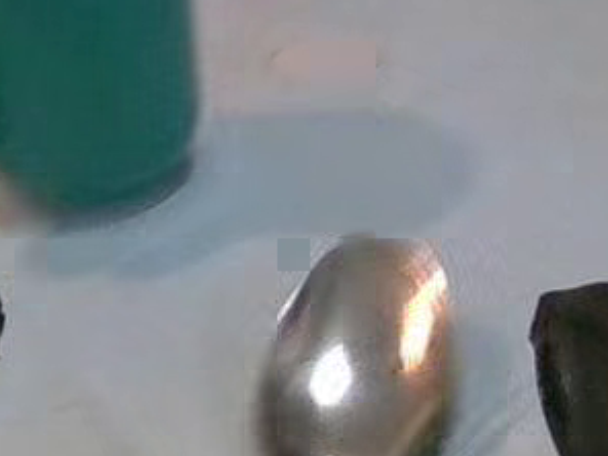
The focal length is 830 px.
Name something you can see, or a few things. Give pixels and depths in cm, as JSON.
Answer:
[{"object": "metal spoon", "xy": [354, 366], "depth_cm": 17.2}]

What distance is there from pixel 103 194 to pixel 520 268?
121 mm

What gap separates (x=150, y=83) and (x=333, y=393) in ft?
0.37

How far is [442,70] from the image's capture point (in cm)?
34.3

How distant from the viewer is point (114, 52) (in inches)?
8.91

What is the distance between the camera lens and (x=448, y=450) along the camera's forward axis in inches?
6.95

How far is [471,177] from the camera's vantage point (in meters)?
0.27

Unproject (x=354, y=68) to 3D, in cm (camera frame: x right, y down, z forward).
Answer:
(1.9, -6.5, 34.9)

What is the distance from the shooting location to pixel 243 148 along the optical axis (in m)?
0.29

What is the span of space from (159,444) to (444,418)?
61 millimetres

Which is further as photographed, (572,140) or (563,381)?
(572,140)

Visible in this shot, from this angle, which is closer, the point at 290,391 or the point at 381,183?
the point at 290,391

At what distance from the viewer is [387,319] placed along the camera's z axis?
0.584 feet

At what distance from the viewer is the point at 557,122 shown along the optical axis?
11.89 inches

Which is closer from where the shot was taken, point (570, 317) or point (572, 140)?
point (570, 317)

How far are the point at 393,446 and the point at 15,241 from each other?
142 millimetres

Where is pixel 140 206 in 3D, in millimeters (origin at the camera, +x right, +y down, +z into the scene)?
(-52, -7, 265)

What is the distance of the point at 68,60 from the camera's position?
0.22m
